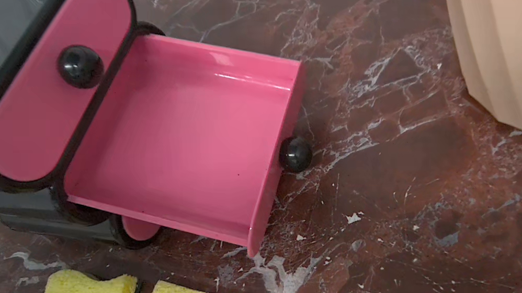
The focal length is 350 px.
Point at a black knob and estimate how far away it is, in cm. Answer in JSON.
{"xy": [81, 68], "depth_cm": 26.4}
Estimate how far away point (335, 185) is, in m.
0.33
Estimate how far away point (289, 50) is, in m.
0.43
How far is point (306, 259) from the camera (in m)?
0.30
